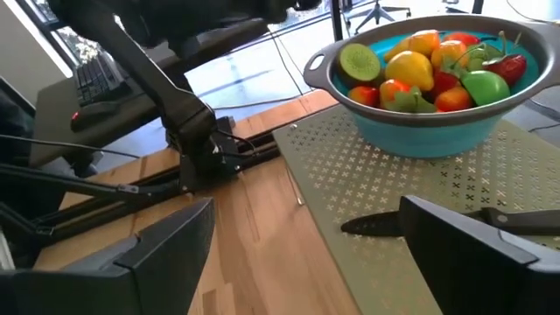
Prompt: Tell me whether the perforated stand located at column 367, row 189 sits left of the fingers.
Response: No.

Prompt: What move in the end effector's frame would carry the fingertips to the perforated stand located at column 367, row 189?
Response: 0.069 m to the right, 0.070 m down and 0.150 m forward.

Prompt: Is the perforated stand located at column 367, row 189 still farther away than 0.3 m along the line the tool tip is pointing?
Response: No.

